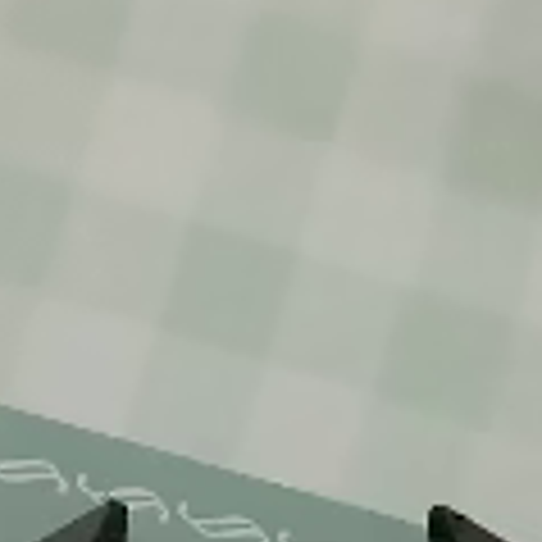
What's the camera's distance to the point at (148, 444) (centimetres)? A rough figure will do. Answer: 36 cm
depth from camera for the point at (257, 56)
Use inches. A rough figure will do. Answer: 15 in
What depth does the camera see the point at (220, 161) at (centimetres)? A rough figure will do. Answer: 38 cm
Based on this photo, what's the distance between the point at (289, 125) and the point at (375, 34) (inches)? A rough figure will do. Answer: 2 in
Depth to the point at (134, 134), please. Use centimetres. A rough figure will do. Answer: 37 cm
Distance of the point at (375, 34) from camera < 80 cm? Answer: yes
